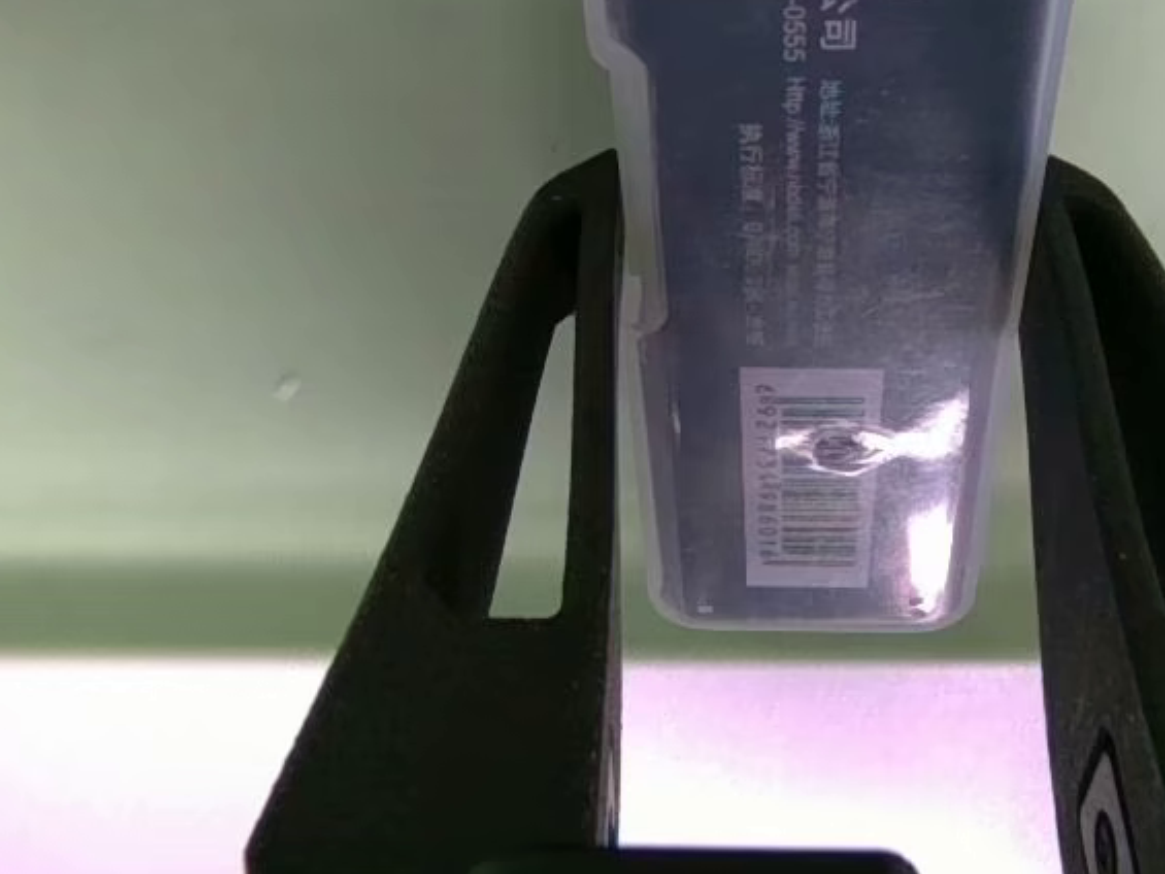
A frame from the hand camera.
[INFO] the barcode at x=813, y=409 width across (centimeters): 1.2
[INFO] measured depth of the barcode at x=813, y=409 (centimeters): 11.9
